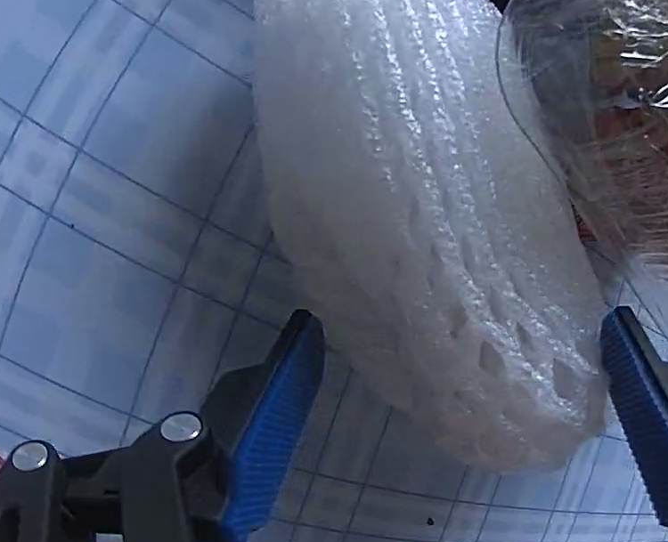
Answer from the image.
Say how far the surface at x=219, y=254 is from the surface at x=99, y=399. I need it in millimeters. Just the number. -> 46
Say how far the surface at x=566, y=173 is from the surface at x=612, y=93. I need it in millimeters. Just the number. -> 19
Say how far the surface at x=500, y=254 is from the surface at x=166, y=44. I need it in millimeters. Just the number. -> 91
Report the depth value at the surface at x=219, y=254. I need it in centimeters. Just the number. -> 13.0
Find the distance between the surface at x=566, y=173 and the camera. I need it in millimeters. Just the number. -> 102
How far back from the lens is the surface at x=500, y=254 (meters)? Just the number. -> 0.097
